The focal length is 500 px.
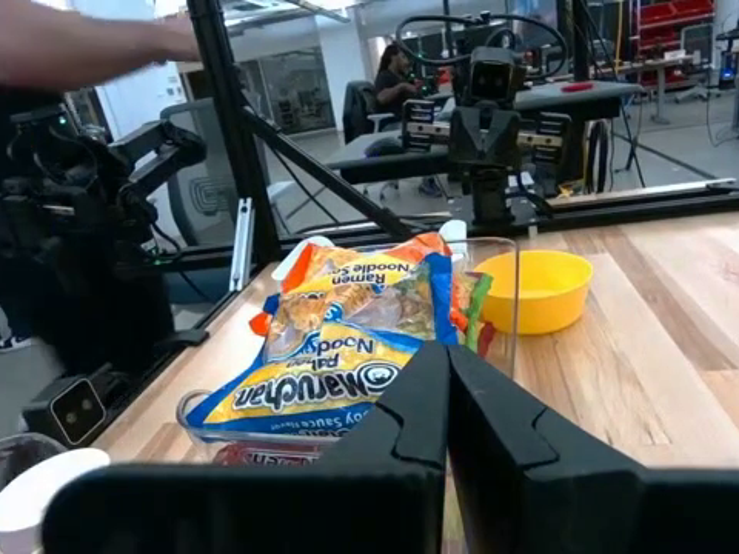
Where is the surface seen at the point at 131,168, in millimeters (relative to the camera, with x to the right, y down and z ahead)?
(-392, -180, 852)

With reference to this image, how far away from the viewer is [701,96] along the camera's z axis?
448.3cm

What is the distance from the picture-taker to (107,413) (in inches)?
18.23

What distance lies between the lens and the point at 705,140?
4493 mm

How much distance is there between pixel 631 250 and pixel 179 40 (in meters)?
0.68

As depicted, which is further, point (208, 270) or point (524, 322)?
point (208, 270)

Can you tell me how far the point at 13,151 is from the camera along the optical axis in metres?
0.73

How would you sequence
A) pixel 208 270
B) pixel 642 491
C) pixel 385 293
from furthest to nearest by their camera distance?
pixel 208 270 → pixel 385 293 → pixel 642 491

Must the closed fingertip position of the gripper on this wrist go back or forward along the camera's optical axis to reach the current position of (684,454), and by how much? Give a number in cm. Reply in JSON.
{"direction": "forward", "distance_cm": 19.1}

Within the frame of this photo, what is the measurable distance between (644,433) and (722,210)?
20.08 inches

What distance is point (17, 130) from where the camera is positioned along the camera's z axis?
2.361ft

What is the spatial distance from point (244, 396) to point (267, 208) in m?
0.57

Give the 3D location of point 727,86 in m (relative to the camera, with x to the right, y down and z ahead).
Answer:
(3.229, -1.716, 4.275)

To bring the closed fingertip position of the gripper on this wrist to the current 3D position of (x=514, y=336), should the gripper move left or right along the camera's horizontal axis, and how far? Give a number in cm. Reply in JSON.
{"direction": "right", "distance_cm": 11.4}

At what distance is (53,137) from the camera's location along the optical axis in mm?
741

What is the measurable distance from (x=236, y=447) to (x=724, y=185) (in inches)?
30.75

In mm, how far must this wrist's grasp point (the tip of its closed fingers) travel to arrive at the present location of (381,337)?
154

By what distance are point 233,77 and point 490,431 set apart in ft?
2.49

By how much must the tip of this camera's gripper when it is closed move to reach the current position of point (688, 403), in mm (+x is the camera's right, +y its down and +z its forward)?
(210, 71, 231)

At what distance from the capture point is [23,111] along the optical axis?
2.445ft

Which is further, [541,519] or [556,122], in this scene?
[556,122]

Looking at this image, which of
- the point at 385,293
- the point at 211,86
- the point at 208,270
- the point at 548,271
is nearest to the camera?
the point at 385,293

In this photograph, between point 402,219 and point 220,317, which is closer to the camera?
point 220,317

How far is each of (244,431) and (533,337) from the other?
30.0 cm

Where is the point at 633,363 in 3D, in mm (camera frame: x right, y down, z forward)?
(217, 71, 395)

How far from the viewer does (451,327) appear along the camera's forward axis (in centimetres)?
27.2

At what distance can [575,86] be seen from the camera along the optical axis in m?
1.21
